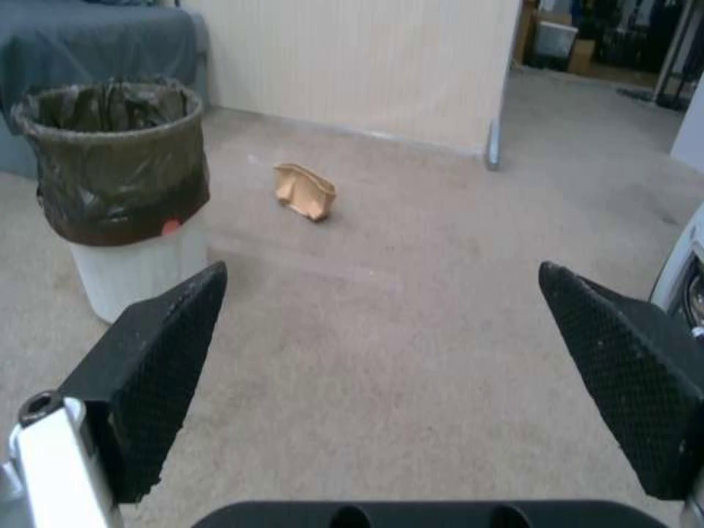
Operator: Say the depth of the surface at (341, 22). Reply in plain English.
Robot: It's 1408 mm away.
Operator: Say the depth of the surface at (148, 58). Reply in plain English.
Robot: It's 1127 mm away.
Operator: Say the depth of the surface at (262, 485). Reply in plain English.
Robot: It's 410 mm away.
Operator: Say the depth of the surface at (557, 93). Reply in plain English.
Robot: It's 2660 mm away.
